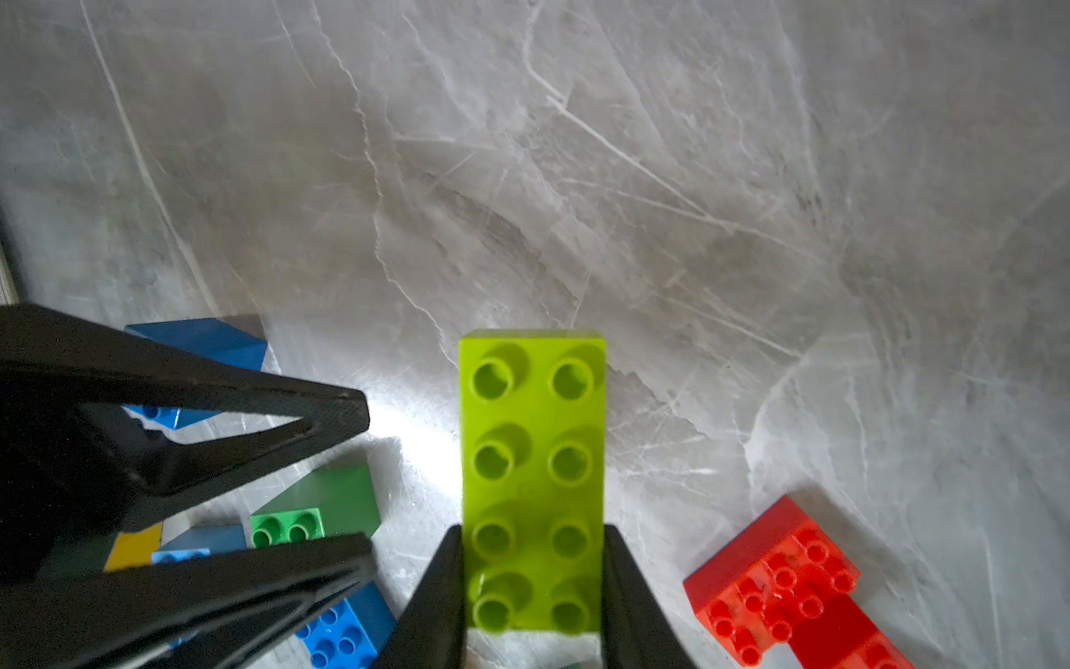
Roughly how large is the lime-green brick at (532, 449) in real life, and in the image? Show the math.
Actual size ≈ 6.1 cm
Edge pixels: (532, 331), (532, 629)
Apparent size = 629 - 331 = 298 px
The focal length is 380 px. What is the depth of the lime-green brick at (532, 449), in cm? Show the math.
Distance = focal length · actual size / apparent size = 380 · 6.1 / 298 = 7.8 cm
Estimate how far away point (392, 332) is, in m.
0.182
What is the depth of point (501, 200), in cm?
17.1
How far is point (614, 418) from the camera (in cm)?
17.7
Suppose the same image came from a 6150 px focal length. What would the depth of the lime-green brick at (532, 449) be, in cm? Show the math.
Distance = focal length · actual size / apparent size = 6150 · 6.1 / 298 = 125.9 cm
